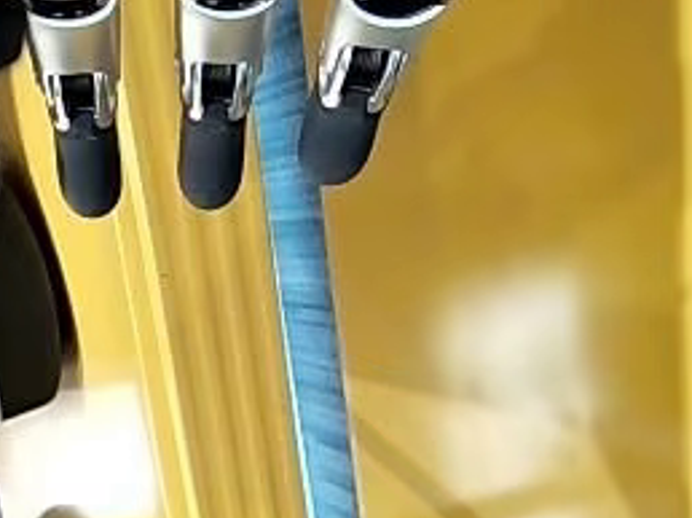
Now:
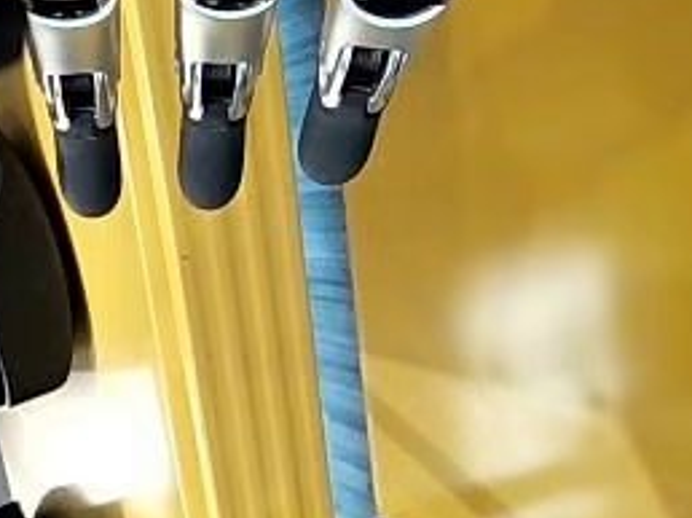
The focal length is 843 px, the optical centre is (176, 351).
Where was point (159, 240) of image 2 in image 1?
[140, 260]
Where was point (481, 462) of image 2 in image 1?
[463, 482]
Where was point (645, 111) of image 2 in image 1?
[606, 142]
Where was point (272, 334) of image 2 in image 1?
[249, 351]
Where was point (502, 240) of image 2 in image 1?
[477, 265]
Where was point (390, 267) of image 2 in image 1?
[371, 291]
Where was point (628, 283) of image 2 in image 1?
[596, 305]
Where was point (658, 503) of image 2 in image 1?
[629, 517]
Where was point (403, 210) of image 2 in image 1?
[383, 237]
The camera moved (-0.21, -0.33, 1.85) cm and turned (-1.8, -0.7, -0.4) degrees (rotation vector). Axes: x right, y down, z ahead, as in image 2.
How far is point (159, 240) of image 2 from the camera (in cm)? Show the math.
In image 1: (140, 260)
Lens distortion: small
Without the rotation = (140, 260) rotated by (1.8, 0.7, 0.4) degrees = (151, 233)
Parallax in x = 151 − 159 = -8 px, too small to triangulate
Depth ≈ 24.0 cm
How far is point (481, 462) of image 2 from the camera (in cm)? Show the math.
In image 1: (463, 482)
Lens distortion: small
Without the rotation = (463, 482) rotated by (1.8, 0.7, 0.4) degrees = (472, 458)
Parallax in x = 472 − 481 = -9 px, too small to triangulate
Depth ≈ 68.9 cm
